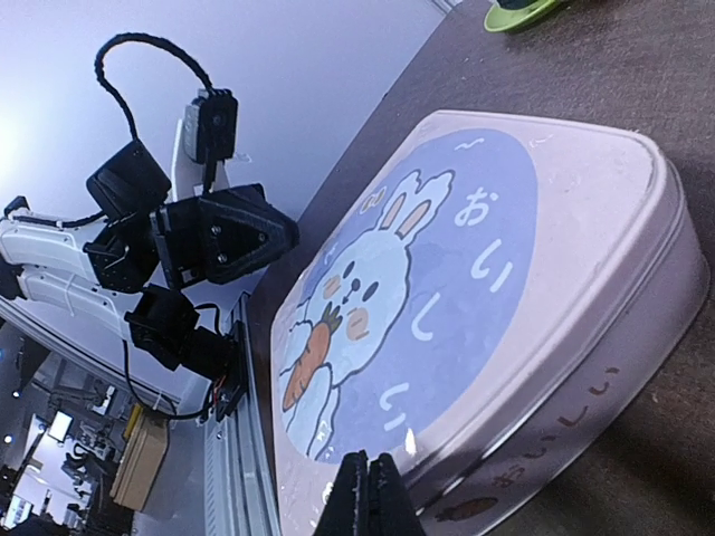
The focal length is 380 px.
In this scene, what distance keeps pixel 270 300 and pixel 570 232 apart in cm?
46.3

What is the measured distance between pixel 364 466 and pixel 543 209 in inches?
3.24

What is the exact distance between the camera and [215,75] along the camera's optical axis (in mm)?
568

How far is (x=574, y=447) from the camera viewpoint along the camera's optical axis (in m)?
0.100

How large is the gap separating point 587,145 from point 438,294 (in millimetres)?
64

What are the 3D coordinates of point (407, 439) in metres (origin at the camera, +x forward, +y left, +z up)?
(0.095, -0.012, -0.047)

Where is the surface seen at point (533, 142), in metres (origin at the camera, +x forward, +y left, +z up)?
(0.114, -0.057, 0.042)

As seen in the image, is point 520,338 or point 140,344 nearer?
point 520,338

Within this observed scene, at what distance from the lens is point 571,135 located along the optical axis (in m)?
0.100

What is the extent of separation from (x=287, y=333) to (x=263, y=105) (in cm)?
52.6

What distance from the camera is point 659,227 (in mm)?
71

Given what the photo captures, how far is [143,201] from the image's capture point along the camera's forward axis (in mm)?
285

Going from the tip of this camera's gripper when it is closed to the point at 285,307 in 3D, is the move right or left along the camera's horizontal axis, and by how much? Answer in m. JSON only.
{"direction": "left", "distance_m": 0.052}

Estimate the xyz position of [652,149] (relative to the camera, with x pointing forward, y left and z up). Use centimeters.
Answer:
(7.4, -7.4, 3.0)

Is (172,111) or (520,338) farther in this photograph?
(172,111)

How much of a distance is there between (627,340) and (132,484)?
2.557ft

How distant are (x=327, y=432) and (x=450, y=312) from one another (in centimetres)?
6.2

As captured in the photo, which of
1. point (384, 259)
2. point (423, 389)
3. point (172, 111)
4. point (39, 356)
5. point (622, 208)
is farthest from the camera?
point (39, 356)

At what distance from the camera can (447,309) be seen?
0.355ft

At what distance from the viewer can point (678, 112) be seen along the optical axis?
0.129 meters

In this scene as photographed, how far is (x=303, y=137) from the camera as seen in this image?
64.4cm

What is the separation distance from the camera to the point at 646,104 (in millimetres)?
149

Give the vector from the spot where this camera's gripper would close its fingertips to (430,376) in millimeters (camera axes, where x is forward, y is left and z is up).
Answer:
(8, -17, 24)

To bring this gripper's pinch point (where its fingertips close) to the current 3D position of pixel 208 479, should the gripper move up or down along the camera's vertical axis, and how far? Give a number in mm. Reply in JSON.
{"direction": "down", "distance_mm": 186}

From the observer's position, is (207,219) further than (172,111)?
No

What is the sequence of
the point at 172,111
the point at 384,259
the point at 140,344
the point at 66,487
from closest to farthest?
1. the point at 384,259
2. the point at 140,344
3. the point at 172,111
4. the point at 66,487

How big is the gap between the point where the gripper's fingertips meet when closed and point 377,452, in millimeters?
9
